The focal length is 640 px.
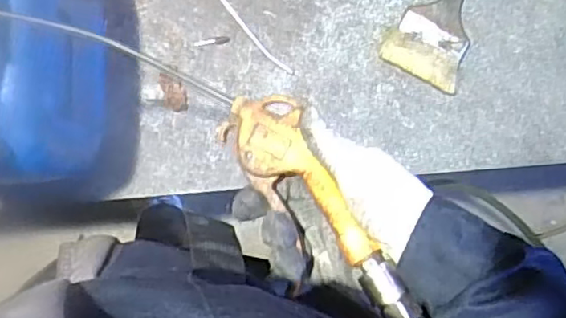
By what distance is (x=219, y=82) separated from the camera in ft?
2.735

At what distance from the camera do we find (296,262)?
401 mm

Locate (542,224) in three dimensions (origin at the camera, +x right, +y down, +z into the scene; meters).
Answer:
(0.509, 0.128, 1.235)

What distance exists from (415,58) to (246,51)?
21.7cm

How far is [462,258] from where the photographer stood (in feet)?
1.197

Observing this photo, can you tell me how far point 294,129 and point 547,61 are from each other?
20.59 inches

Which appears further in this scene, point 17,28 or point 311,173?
point 17,28

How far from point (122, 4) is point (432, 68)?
406mm

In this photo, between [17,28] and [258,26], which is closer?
[17,28]

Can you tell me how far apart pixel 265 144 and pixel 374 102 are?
0.428 meters

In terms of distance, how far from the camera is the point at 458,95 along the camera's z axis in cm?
81.4

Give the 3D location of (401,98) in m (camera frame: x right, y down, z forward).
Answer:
(0.154, -0.078, 0.819)

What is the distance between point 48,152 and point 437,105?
0.468 meters

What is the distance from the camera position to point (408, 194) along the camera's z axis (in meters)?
0.385

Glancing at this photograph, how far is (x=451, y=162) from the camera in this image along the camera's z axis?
2.682 ft

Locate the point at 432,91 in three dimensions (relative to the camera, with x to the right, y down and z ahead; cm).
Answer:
(19.2, -8.7, 81.1)

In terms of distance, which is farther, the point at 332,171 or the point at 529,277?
the point at 332,171

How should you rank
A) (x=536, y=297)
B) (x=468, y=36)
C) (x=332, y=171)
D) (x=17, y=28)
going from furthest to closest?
1. (x=468, y=36)
2. (x=17, y=28)
3. (x=332, y=171)
4. (x=536, y=297)

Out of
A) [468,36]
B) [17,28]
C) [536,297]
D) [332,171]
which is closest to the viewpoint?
[536,297]

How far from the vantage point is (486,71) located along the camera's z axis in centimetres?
81.2

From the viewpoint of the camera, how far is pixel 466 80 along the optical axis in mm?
815

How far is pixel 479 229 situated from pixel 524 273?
0.114 feet

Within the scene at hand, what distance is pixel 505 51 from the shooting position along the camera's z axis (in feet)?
2.662
